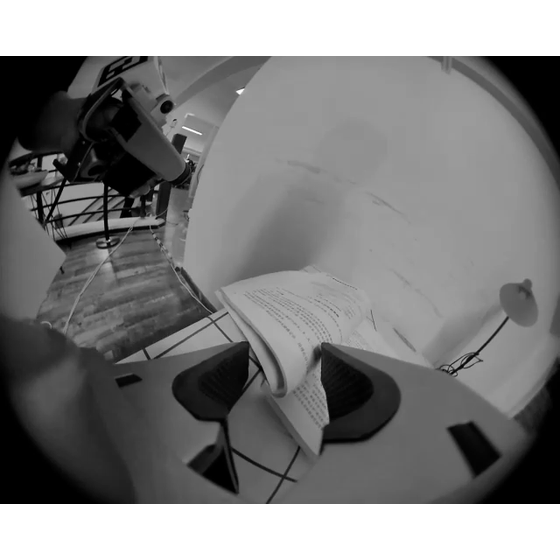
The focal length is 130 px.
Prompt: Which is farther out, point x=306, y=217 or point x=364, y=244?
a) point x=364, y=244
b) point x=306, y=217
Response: b

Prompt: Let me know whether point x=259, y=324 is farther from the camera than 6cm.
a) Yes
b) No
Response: a

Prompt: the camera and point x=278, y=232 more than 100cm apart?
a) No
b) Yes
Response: a

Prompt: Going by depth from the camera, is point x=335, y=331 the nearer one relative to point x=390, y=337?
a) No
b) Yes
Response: b

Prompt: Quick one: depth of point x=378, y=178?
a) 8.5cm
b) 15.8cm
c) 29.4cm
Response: c

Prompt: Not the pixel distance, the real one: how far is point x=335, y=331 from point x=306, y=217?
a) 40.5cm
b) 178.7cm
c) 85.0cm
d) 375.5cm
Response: a

